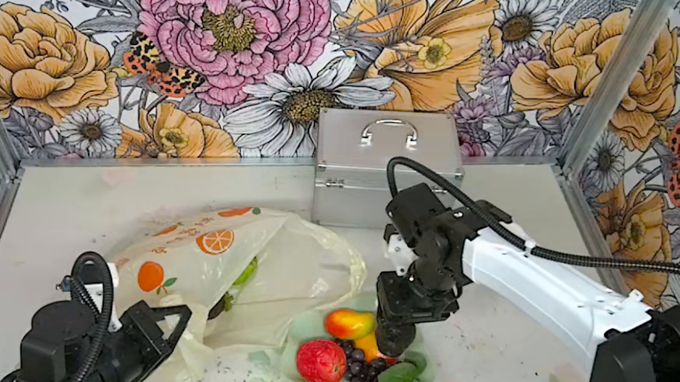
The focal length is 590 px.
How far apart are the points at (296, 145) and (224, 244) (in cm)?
47.9
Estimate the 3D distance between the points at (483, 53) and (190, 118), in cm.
57.7
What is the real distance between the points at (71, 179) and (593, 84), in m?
1.063
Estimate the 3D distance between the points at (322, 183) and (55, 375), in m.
0.625
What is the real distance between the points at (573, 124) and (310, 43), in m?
0.592
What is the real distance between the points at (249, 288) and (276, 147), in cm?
37.2
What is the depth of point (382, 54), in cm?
109.5
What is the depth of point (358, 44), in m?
1.080
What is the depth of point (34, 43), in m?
1.071
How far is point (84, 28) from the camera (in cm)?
105.3
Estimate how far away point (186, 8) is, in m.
1.022
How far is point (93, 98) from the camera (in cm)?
116.6
